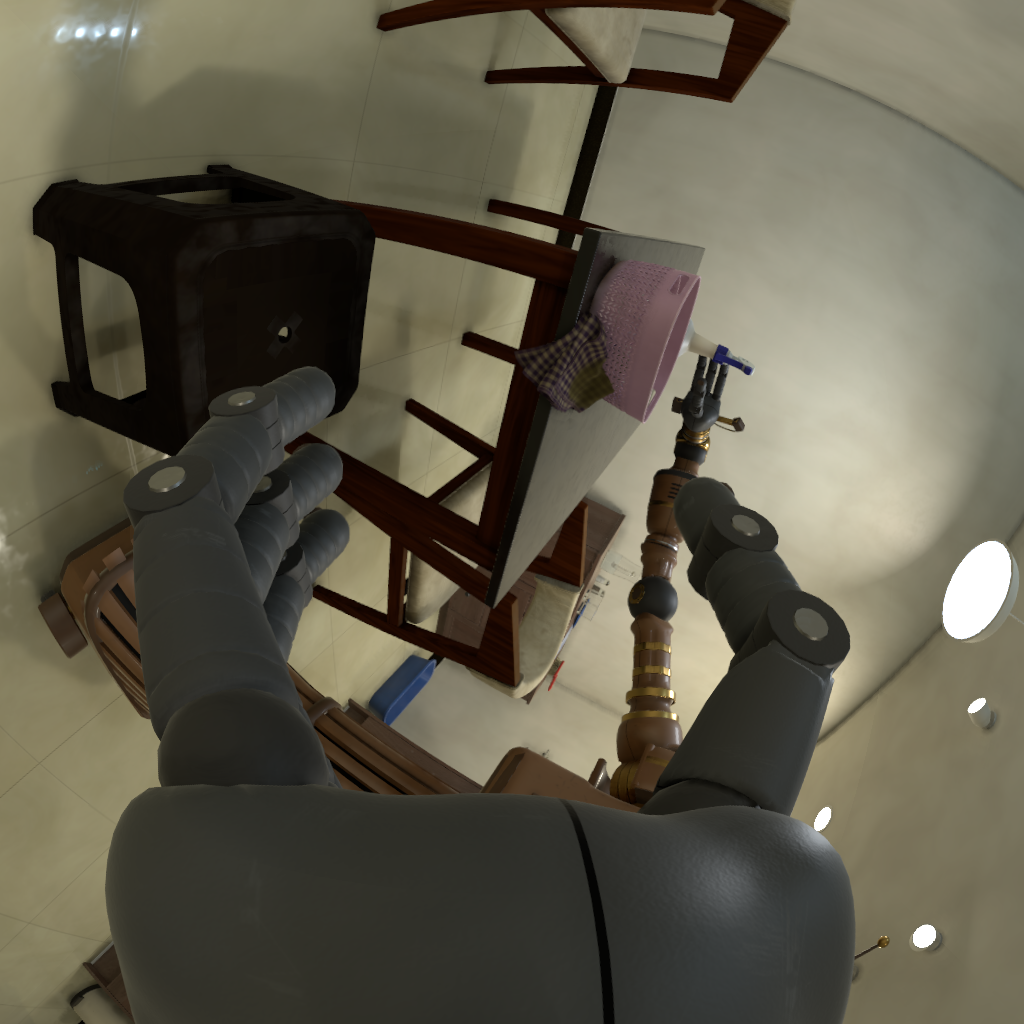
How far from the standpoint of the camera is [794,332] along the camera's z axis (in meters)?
1.770

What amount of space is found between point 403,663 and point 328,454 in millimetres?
3036

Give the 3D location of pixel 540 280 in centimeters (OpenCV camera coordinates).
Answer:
(3.8, -30.9, 59.9)

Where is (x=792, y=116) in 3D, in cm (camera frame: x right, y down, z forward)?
(116.5, -164.3, 130.5)

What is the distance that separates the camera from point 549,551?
7.967ft

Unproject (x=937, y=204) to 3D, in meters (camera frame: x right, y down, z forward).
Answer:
(1.758, -1.271, 1.164)

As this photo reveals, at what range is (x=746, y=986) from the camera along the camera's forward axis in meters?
0.020

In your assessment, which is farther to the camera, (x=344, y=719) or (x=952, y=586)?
(x=952, y=586)

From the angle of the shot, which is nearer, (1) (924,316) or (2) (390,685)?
(1) (924,316)

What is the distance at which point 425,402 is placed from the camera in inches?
70.75

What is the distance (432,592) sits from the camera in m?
1.454

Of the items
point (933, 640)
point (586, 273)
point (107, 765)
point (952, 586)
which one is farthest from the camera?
point (933, 640)

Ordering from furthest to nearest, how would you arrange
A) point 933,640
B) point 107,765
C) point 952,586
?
point 933,640, point 952,586, point 107,765

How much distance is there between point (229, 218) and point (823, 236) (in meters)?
2.131

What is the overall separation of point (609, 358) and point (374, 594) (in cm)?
181.4

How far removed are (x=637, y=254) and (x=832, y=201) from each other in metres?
1.623

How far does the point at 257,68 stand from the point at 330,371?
27.20 inches

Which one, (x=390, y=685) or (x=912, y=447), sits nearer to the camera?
(x=912, y=447)

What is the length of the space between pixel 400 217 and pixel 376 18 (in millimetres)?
683

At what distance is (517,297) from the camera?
2.035m

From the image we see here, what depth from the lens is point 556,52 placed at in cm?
122.9

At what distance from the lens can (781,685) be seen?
2.81 inches

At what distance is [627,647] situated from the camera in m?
3.022
